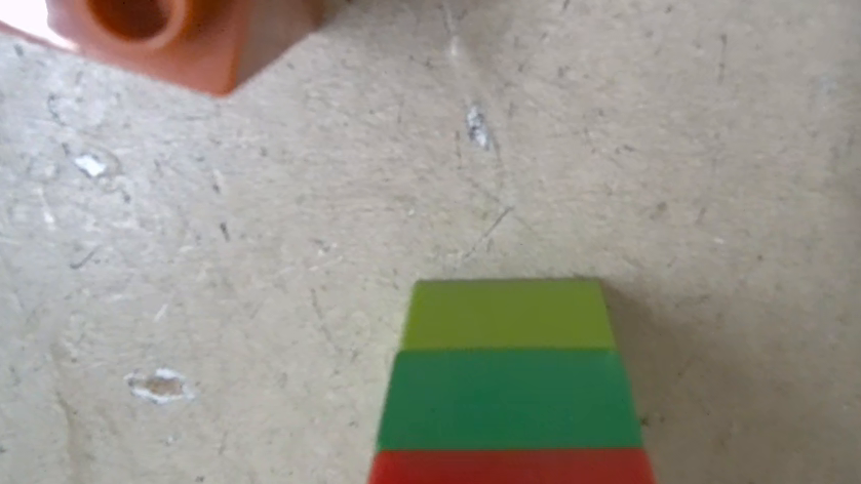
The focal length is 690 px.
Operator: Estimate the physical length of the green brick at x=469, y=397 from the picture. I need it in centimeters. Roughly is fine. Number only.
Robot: 3
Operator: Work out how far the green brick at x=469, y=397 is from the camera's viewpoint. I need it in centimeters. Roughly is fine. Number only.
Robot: 9
